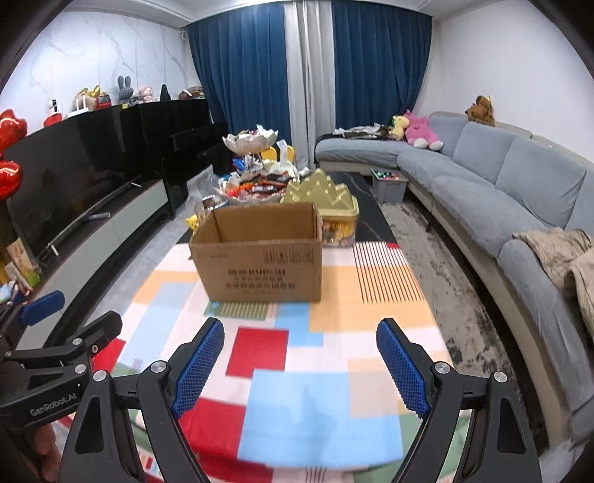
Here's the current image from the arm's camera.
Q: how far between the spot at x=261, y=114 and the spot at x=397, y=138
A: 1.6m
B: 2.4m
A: A
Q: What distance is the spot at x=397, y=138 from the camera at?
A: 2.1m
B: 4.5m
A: A
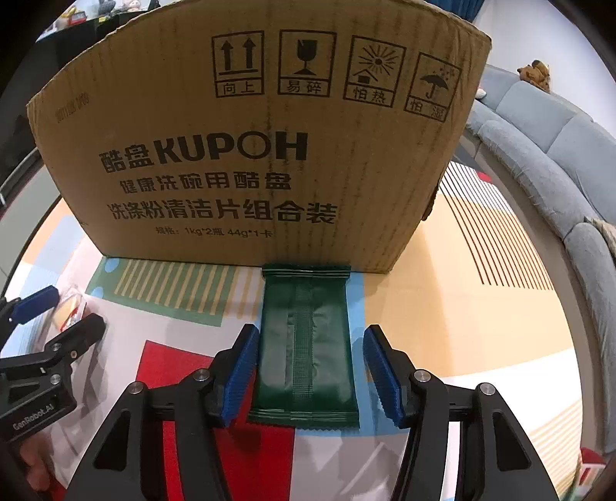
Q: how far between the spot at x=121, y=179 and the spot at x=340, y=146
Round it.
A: 0.1m.
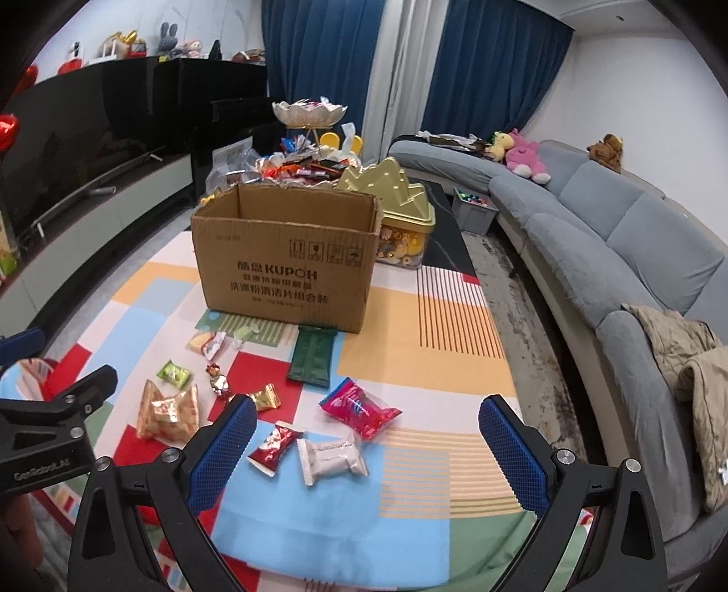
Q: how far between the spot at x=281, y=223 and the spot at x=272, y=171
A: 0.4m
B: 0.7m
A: A
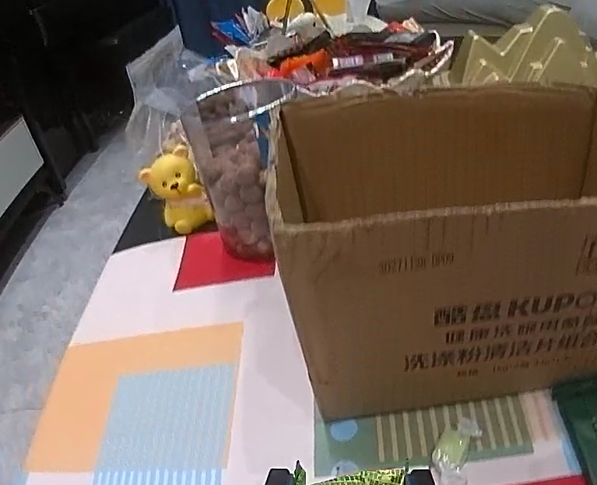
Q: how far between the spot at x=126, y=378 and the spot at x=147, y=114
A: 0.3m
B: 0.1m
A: A
